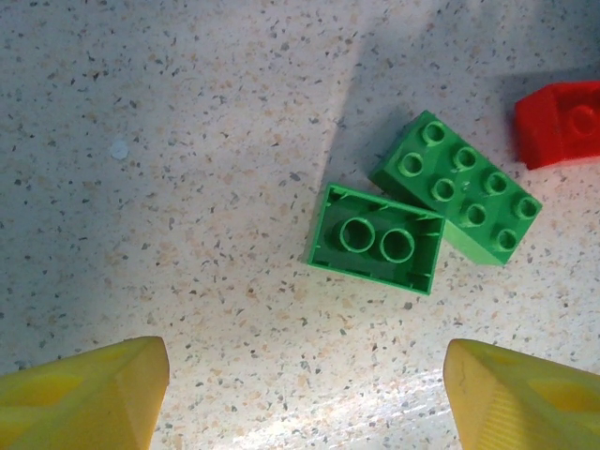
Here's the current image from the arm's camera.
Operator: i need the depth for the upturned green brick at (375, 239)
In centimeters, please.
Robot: About 14.0 cm.
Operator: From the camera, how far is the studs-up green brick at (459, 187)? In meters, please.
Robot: The camera is 0.144 m from the studs-up green brick at (459, 187).
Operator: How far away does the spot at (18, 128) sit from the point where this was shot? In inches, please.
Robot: About 5.6 in from the camera.
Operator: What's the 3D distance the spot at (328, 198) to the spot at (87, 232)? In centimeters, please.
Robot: 9.7 cm or so.
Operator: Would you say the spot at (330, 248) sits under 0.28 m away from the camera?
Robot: Yes
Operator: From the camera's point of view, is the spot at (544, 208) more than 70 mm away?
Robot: Yes
